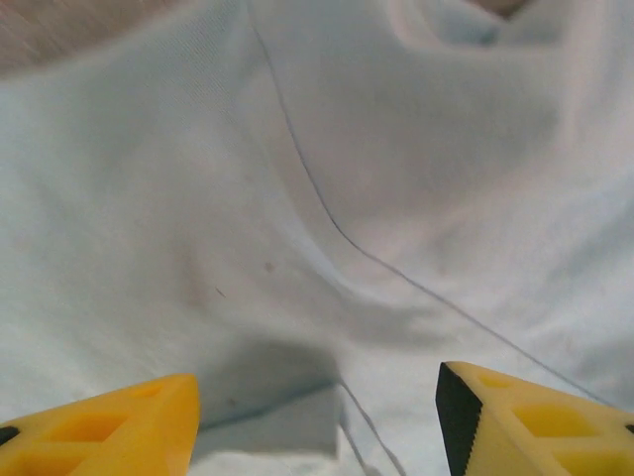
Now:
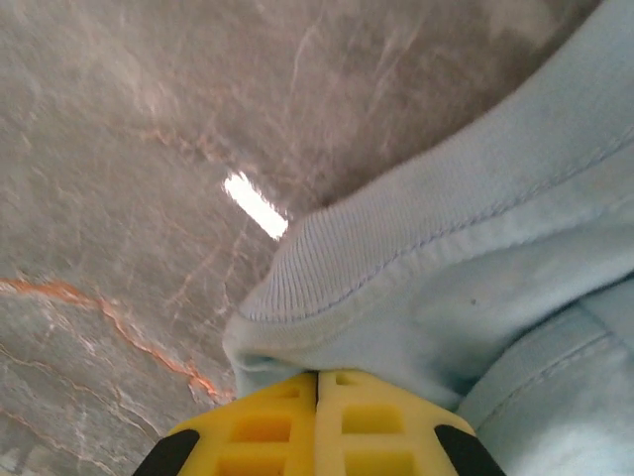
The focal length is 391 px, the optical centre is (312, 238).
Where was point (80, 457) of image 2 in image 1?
out of view
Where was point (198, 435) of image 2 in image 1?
on the gripper
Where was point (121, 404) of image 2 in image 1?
out of view
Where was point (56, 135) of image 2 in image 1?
out of view
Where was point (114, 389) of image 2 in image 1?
out of view
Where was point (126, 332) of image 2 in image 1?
out of view
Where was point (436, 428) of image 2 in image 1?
on the gripper
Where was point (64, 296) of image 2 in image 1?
out of view
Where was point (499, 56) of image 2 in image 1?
out of view
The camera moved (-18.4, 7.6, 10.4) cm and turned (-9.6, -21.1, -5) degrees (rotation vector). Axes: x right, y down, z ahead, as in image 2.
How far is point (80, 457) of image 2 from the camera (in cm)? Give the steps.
In image 1: out of view, so can't triangulate
Estimated depth ≈ 15.1 cm
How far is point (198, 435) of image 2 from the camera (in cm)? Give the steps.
In image 1: it moves with the camera, so can't triangulate
Estimated depth ≈ 6.3 cm
